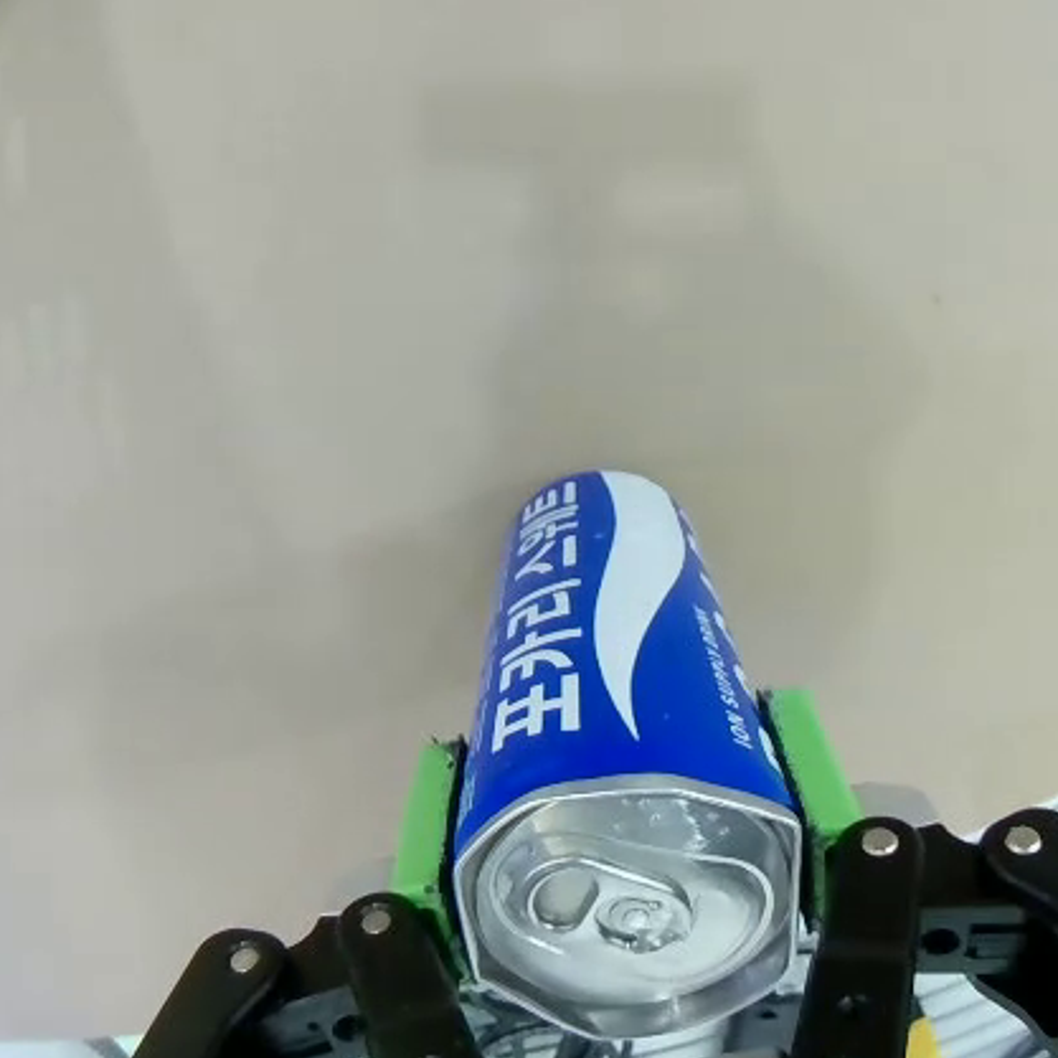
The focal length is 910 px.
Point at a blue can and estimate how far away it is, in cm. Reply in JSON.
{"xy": [627, 828], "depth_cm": 11.0}
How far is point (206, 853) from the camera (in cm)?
27.1
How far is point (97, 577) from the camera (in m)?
0.24
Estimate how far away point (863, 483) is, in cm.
24.3
